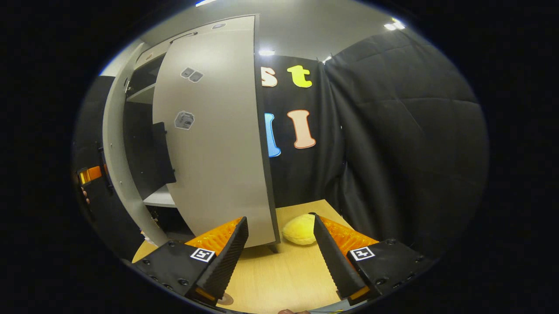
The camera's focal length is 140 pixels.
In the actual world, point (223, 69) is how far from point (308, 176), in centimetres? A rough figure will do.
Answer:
93 cm
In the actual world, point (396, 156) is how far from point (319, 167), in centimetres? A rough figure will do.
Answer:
59 cm
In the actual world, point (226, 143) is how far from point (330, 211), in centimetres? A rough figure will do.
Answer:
78 cm
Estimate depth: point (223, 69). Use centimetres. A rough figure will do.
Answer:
24 cm
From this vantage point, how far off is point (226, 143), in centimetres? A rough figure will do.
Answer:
29 cm
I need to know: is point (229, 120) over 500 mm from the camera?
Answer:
no
